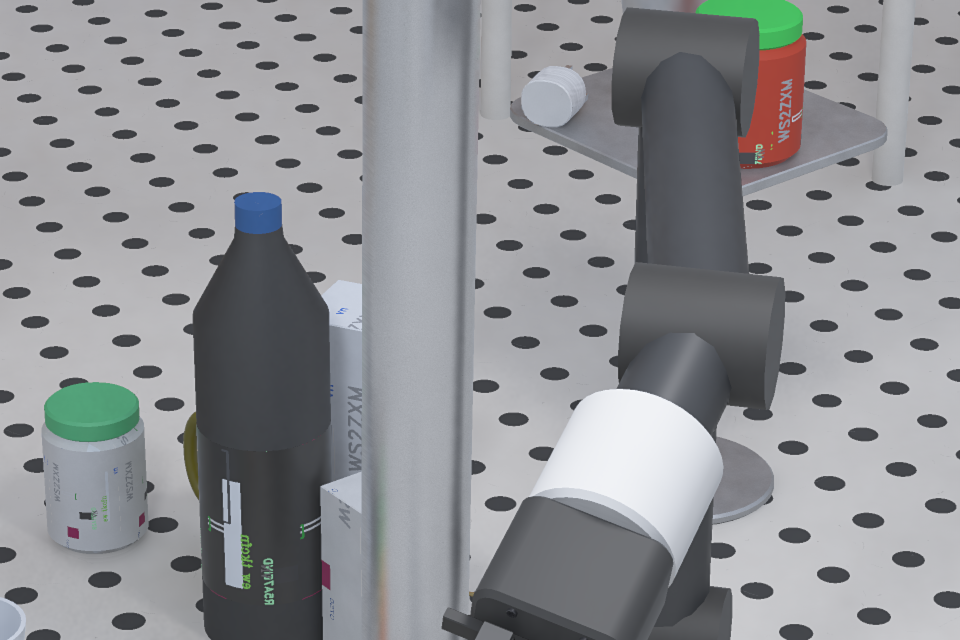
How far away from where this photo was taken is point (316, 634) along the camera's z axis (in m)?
2.108

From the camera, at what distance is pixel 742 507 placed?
7.441 feet

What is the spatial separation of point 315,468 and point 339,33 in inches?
45.59

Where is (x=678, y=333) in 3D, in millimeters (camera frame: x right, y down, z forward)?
(92, 6, 1468)

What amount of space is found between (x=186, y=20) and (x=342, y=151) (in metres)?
0.377

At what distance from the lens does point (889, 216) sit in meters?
2.752

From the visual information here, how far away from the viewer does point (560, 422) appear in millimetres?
2401

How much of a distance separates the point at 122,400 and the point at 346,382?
0.630 ft

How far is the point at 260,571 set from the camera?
2.069 m

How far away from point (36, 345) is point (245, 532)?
0.513m

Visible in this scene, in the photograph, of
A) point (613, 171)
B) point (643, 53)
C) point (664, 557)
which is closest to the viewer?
point (664, 557)

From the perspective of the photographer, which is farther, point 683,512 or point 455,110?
point 455,110

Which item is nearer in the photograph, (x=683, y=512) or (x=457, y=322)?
(x=683, y=512)

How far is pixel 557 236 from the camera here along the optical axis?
2710mm

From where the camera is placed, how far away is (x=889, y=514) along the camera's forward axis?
7.468ft

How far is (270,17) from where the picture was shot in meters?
3.187

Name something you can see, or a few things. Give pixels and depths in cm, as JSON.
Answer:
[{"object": "jar", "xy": [94, 468], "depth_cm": 218.2}, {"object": "charger", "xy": [553, 96], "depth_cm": 215.9}]

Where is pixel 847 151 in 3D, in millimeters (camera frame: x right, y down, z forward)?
(249, -114, 2140)
